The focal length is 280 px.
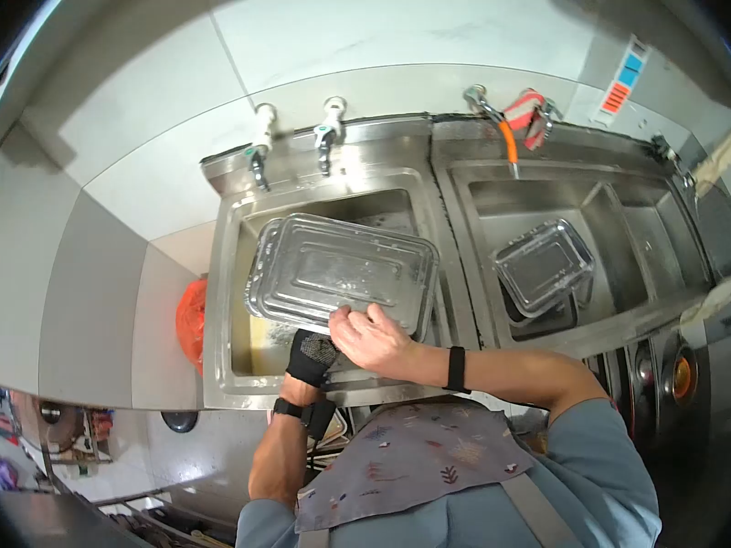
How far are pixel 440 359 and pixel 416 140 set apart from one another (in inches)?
21.59

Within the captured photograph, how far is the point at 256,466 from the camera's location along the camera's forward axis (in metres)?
0.338

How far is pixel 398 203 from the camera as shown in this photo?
0.693 m

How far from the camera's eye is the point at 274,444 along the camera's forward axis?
0.363 metres

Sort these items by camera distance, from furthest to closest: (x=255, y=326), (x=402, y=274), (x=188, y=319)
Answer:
(x=188, y=319), (x=255, y=326), (x=402, y=274)

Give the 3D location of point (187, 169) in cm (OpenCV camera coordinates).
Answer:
(-51.5, -30.7, 65.4)

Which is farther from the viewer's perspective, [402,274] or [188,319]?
[188,319]

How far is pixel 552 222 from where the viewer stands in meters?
0.674

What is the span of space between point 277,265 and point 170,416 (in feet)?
6.122

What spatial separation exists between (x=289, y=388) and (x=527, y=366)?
1.214 feet

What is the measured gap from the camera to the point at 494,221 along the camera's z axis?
31.46 inches

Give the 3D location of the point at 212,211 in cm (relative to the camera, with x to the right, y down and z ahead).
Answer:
(-45.1, -18.9, 72.8)

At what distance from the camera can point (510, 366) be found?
1.050 feet

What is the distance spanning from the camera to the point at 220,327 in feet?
1.889

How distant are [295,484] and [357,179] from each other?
0.689 meters

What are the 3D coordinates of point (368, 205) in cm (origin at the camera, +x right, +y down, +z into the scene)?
(0.9, -17.7, 71.4)

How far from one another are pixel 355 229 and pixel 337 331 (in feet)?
0.614

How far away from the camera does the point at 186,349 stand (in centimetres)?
91.4

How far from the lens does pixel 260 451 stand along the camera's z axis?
0.359 meters

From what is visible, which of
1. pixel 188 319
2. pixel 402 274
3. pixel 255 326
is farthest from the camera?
pixel 188 319

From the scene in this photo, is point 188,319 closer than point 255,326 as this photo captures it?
No

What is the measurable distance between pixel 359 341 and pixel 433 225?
1.114 ft
